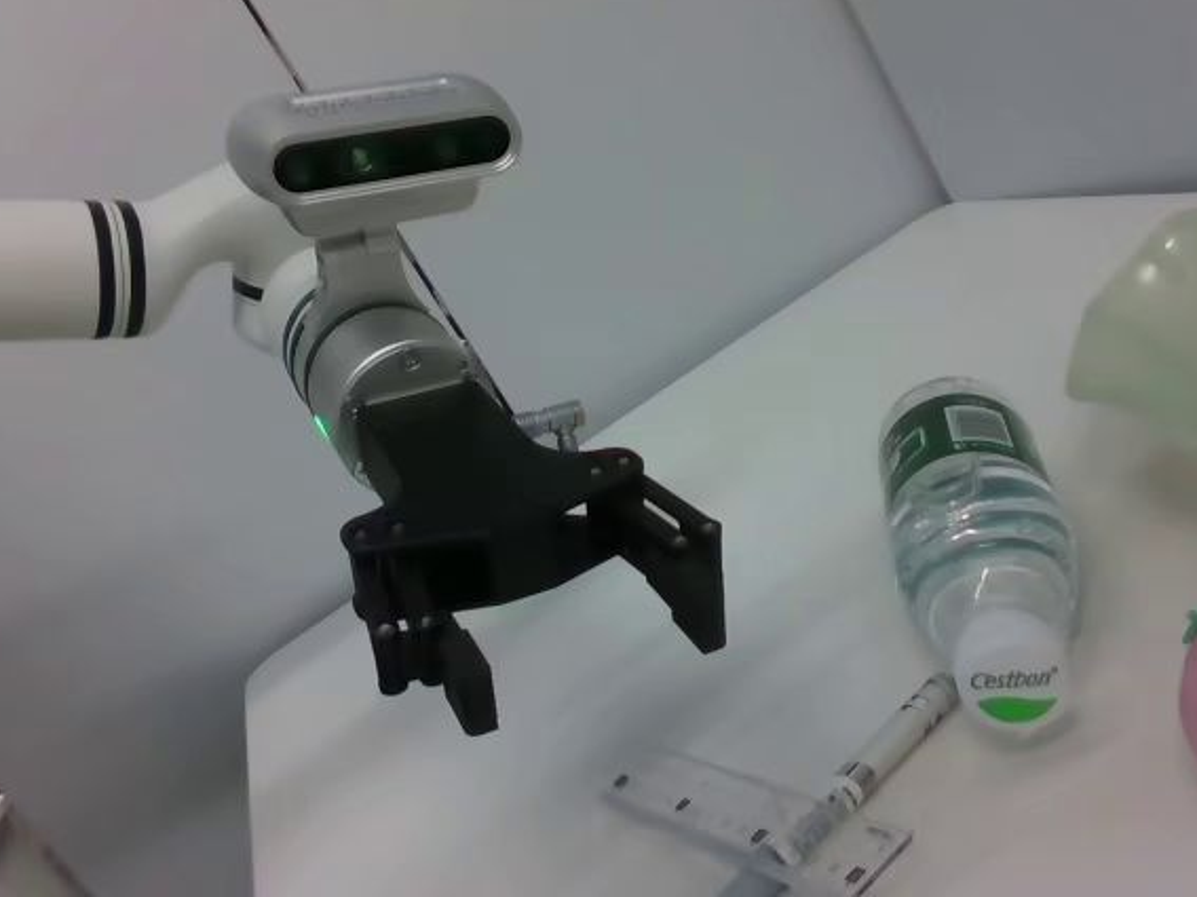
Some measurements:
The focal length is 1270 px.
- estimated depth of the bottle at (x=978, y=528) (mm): 411
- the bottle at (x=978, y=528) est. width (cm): 5.8
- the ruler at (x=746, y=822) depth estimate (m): 0.407
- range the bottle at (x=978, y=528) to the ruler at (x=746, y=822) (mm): 119
